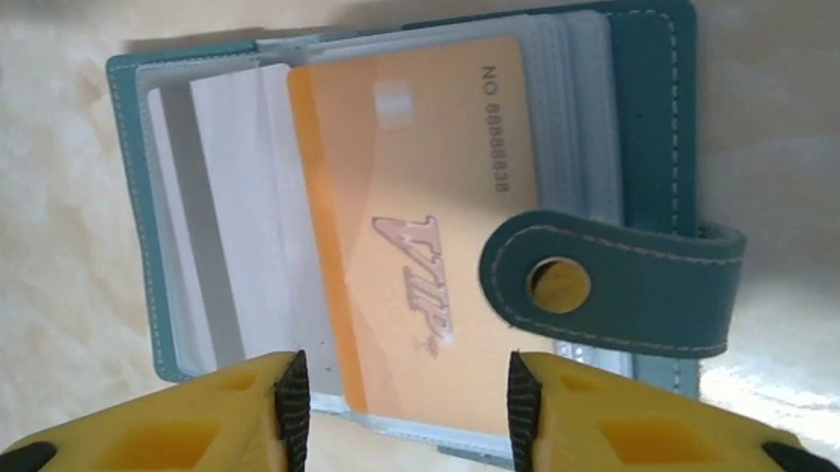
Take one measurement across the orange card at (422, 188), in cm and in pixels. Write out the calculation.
Real size: about 8.3 cm
Opposite edges: (402, 51), (457, 427)
Size in pixels = sqrt((457 - 402)^2 + (427 - 51)^2) = 380 px
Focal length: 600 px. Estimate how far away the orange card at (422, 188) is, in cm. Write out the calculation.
Depth = focal length * real size / size in pixels = 600 * 8.3 / 380 = 13.1 cm
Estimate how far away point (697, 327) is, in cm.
9.6
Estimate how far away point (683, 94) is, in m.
0.106
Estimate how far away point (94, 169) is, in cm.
20.1
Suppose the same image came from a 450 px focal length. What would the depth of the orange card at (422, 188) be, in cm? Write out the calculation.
Depth = focal length * real size / size in pixels = 450 * 8.3 / 380 = 9.8 cm
